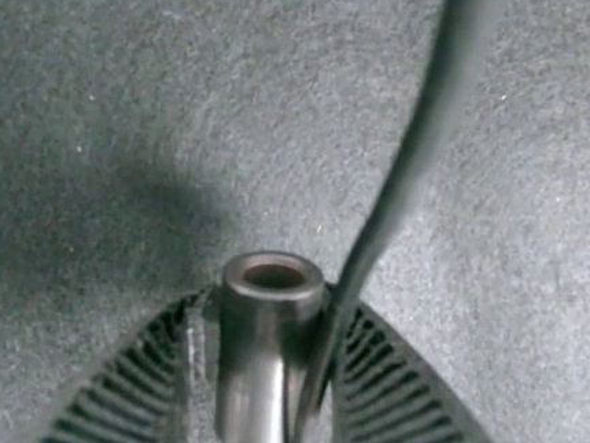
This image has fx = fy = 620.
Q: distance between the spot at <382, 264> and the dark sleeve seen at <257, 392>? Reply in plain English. The spot at <382, 264> and the dark sleeve seen at <257, 392> are 6.5 centimetres apart.
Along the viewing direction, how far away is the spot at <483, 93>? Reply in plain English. The spot at <483, 93> is at a depth of 16.7 centimetres.
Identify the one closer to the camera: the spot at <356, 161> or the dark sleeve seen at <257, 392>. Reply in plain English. Weighing the spot at <356, 161> against the dark sleeve seen at <257, 392> for camera distance, the nearer is the dark sleeve seen at <257, 392>.
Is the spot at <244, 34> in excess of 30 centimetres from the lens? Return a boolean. False
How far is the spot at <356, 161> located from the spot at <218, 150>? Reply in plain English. Between the spot at <356, 161> and the spot at <218, 150>, the distance is 3.7 centimetres.
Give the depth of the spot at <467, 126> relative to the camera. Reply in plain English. The distance from the camera to the spot at <467, 126> comes out to 16.8 centimetres.
